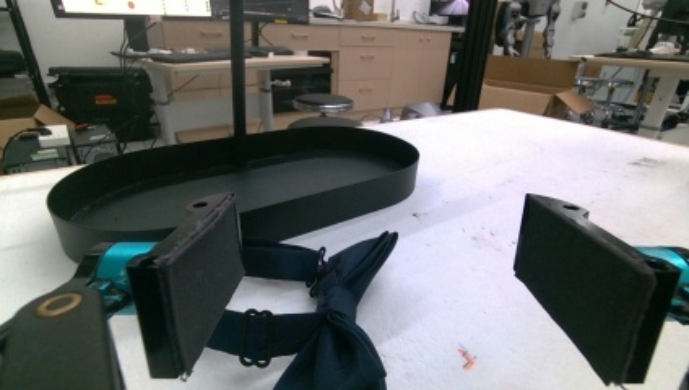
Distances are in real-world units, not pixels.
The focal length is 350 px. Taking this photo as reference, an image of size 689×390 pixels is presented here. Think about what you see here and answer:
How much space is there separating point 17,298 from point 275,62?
1.573m

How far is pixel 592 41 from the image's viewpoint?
3174 millimetres

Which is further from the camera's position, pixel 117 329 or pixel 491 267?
pixel 491 267

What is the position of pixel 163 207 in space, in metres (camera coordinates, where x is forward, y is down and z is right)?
(0.280, 0.010, -0.144)

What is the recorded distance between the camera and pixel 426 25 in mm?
3447

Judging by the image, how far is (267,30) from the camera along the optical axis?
102.88 inches

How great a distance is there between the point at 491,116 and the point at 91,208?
65.1 centimetres

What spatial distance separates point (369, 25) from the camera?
10.147ft

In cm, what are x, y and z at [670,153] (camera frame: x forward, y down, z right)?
(48.6, -5.8, 45.2)

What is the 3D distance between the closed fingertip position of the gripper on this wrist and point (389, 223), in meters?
0.164

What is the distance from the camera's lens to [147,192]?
11.85 inches

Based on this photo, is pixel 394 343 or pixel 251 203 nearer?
pixel 394 343

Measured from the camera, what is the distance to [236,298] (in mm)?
192

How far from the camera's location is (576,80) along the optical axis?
79.93 inches

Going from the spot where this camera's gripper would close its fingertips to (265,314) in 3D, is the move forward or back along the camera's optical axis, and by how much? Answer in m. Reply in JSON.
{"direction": "forward", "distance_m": 0.030}

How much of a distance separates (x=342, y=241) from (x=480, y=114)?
21.54 inches

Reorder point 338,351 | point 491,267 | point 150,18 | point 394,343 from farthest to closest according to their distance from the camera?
1. point 150,18
2. point 491,267
3. point 394,343
4. point 338,351

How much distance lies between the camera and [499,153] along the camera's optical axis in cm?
45.4

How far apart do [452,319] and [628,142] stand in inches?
21.07

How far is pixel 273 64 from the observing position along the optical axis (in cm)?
159.8

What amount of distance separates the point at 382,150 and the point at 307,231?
0.172m

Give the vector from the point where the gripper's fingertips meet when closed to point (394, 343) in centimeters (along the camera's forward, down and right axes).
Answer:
(5.4, 6.3, 1.4)

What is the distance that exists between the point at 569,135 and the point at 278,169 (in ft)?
1.552

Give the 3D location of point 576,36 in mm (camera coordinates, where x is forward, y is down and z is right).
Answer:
(3238, -1470, 2142)

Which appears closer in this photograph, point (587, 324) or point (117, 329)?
point (587, 324)

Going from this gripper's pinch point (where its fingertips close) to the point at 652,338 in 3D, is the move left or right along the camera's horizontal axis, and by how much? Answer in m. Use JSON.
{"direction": "right", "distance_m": 0.045}

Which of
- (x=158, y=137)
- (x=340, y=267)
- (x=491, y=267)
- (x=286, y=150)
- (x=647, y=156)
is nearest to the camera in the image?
(x=340, y=267)
